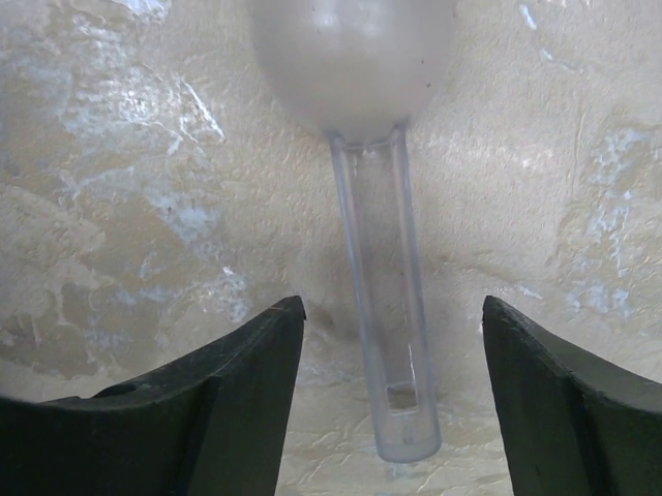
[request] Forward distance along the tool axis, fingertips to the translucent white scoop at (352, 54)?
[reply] 0.069 metres
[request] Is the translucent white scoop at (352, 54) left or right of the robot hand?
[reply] left
